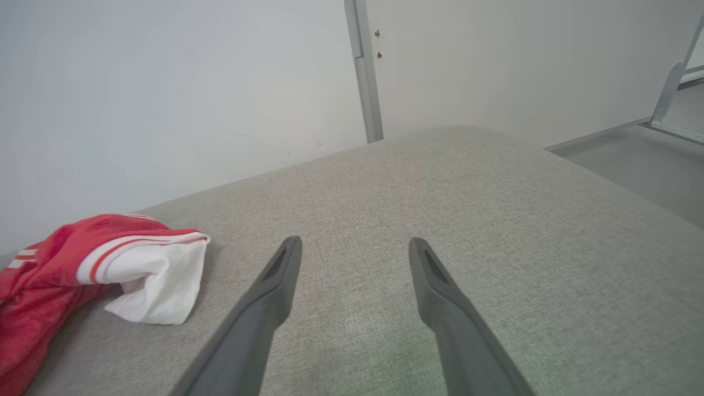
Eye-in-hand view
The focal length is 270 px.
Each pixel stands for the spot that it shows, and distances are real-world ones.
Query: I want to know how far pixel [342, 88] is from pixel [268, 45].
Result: Approximately 14.8 cm.
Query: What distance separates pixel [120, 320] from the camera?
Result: Approximately 19.2 cm.
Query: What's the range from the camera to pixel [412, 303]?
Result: Approximately 16.8 cm.
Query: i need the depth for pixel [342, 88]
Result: Approximately 52.3 cm.
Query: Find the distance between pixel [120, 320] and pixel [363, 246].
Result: Approximately 18.6 cm.
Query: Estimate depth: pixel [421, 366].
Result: Approximately 14.0 cm.
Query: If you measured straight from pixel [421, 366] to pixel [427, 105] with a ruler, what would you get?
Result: Approximately 60.4 cm.
